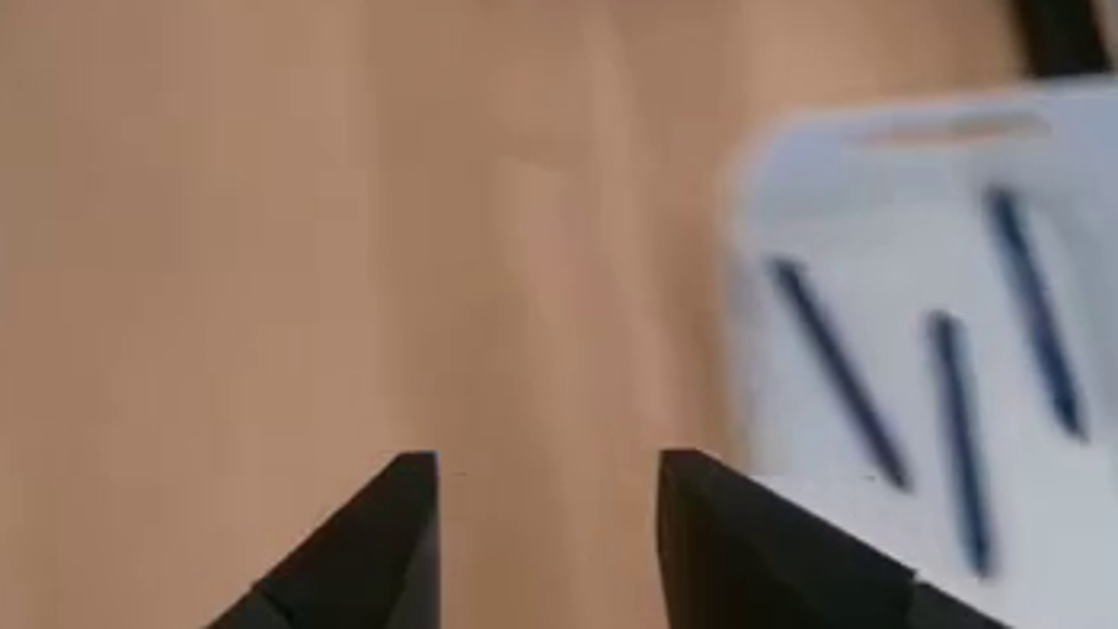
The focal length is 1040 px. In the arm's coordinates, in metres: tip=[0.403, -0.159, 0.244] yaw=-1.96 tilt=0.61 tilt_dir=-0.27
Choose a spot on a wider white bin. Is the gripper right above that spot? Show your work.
Wider white bin: pixel (1007, 400)
Going straight down, the gripper lands at: (554, 568)
Gap right in the image ≈ 0.152 m
Gap up in the image ≈ 0.055 m
Image right, in the arm's axes = (cos(yaw), sin(yaw)) = (cos(-1.96), sin(-1.96)) = (-0.379, -0.925)
Image up, in the arm's axes = (-sin(yaw), cos(yaw)) = (0.925, -0.379)
Move = gap right × image right + gap up × image up = 0.152 × (-0.379, -0.925) + 0.055 × (0.925, -0.379) = (-0.007, -0.161) m
Target = tip + move = (0.403, -0.159) + (-0.007, -0.161) = (0.396, -0.320) m
Length of the move = √((-0.007)² + (-0.161)²) = 0.161 m
Lined up (within 0.02 m)? 0.161 ≥ 0.02, so no
